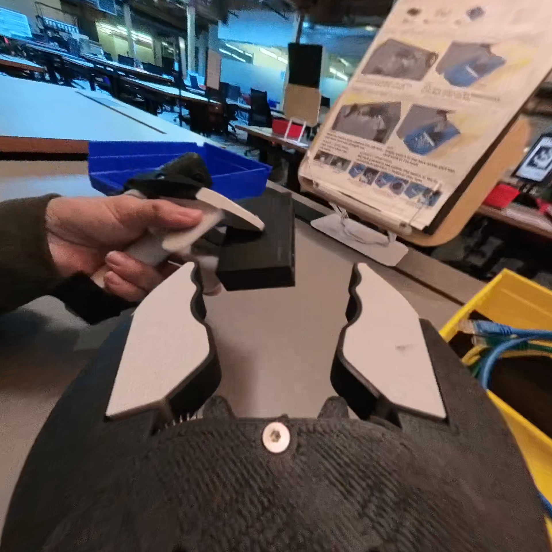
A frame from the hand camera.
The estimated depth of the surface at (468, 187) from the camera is thirty-eight centimetres.
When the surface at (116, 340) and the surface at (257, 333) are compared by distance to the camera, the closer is the surface at (116, 340).
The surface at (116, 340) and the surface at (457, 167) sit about fifty-one centimetres from each other.
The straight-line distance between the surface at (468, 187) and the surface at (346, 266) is twenty-three centimetres.
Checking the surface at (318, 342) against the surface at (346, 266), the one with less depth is the surface at (318, 342).
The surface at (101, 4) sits four hundred forty centimetres from the camera.
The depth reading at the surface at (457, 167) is thirty-nine centimetres.
